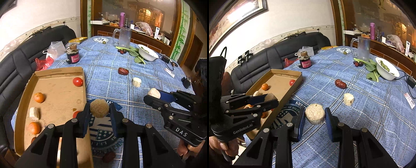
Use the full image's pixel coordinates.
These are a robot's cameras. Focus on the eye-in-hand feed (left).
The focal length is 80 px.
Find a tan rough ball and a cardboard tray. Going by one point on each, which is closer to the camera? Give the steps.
Tan rough ball: at (99, 108), depth ≈ 10.8 cm
Cardboard tray: at (83, 84), depth ≈ 23.1 cm
Depths: 10.8 < 23.1
Closer: tan rough ball
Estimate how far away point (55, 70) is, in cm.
25.4
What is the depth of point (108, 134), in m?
0.164
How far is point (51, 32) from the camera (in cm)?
79.7
